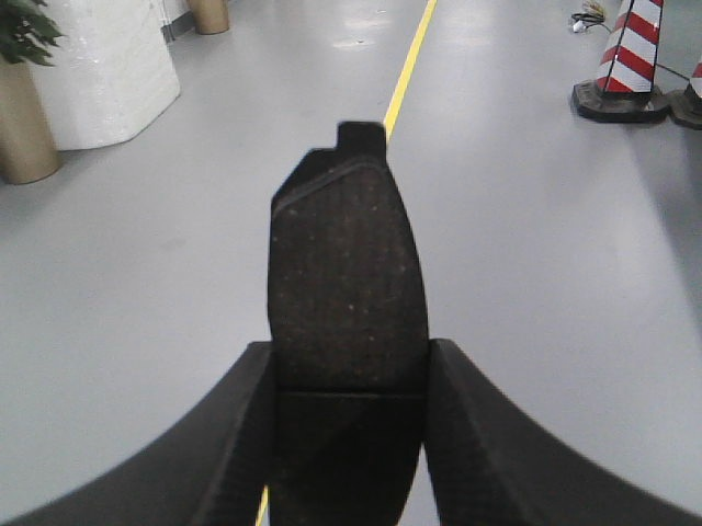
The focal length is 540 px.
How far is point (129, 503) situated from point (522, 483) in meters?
0.051

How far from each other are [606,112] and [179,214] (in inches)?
73.02

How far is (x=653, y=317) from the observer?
4.839 feet

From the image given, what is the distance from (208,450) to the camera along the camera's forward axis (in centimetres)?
8.3

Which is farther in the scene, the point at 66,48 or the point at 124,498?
the point at 66,48

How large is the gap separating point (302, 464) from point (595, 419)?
129.9cm

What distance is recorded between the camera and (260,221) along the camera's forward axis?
6.369ft

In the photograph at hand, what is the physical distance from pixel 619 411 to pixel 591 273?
0.492 m

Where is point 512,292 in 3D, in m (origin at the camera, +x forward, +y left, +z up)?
(1.588, -0.474, -0.136)

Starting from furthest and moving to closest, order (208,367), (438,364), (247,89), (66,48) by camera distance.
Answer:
1. (247,89)
2. (66,48)
3. (208,367)
4. (438,364)

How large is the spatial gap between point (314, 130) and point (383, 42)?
1.314 metres

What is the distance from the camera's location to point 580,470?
7.7cm

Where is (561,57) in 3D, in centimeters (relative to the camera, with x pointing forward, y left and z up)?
(309.2, -119.2, 107.0)

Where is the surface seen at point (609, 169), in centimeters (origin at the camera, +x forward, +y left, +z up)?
(209.8, -99.5, 29.5)

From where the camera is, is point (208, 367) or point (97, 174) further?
point (97, 174)

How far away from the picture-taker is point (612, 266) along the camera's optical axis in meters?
1.645

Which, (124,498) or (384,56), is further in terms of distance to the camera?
(384,56)

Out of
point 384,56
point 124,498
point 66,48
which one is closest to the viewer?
point 124,498

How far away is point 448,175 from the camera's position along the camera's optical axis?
213.8 cm

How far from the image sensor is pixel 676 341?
140.4 centimetres

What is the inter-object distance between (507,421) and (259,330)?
1470 mm

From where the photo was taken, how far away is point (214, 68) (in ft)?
10.875

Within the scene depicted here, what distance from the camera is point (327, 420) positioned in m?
0.122
